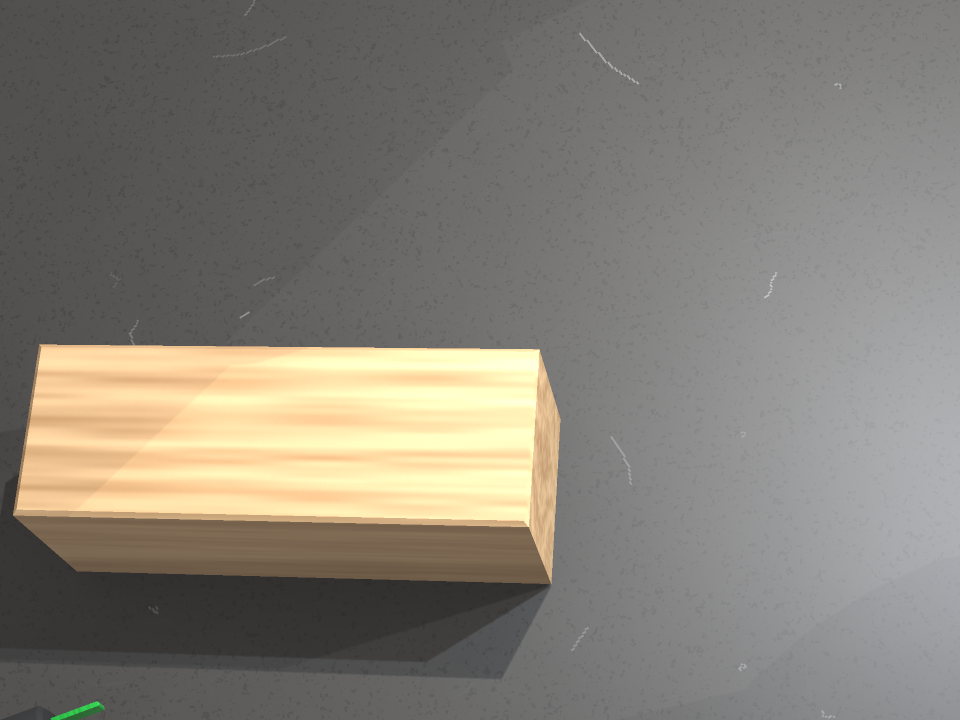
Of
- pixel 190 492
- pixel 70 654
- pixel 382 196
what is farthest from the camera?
pixel 382 196

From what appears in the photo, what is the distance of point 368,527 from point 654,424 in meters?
0.111

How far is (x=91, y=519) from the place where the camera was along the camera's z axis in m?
0.621

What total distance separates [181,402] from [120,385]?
2.0 cm

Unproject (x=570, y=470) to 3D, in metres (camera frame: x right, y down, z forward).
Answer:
(0.029, 0.035, 0.669)

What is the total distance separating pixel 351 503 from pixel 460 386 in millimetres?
47

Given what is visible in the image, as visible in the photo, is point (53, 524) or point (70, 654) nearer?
point (53, 524)

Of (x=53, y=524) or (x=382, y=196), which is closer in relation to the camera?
(x=53, y=524)

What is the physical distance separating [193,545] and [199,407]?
45mm

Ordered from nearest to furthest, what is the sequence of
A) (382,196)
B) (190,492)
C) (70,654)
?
(190,492), (70,654), (382,196)

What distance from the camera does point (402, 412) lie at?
616 mm

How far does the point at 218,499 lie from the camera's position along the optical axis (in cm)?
61.4

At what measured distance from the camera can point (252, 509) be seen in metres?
0.612

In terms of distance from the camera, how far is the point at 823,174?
695 millimetres

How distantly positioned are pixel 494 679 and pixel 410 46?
0.229 meters

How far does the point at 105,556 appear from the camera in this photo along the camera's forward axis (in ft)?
2.163

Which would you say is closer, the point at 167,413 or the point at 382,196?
the point at 167,413

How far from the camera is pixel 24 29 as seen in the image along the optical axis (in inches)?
29.97

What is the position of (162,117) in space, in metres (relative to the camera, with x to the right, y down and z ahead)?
(-0.112, -0.086, 0.739)

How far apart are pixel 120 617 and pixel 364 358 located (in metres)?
0.126

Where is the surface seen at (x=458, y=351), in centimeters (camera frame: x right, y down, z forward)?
(-0.6, -0.3, 62.1)

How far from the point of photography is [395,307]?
2.294 ft

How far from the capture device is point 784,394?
66.9cm
